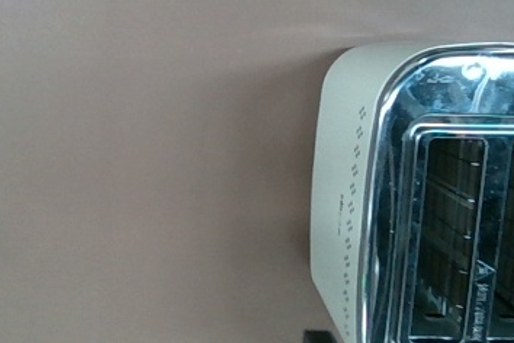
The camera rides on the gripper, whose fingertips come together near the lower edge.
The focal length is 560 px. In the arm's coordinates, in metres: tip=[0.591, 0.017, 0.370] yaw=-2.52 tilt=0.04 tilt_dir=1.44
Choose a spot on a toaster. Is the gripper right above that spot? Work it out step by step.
Toaster: pixel (466, 223)
Going straight down, the gripper lands at: (175, 143)
Gap right in the picture ≈ 0.192 m
Gap up in the picture ≈ -0.027 m
Picture right, in the arm's axes = (cos(yaw), sin(yaw)) = (cos(-2.52), sin(-2.52)) = (-0.813, -0.582)
Picture up, in the arm's axes = (-sin(yaw), cos(yaw)) = (0.582, -0.813)
Move = gap right * picture right + gap up * picture up = 0.192 * (-0.813, -0.582) + (-0.027) * (0.582, -0.813) = (-0.172, -0.090) m
New position = tip + move = (0.591, 0.017) + (-0.172, -0.090) = (0.419, -0.073) m
Length of the move = sqrt((-0.172)^2 + (-0.090)^2) = 0.194 m
Lined up (within 0.02 m)? 0.194 >= 0.02, so no
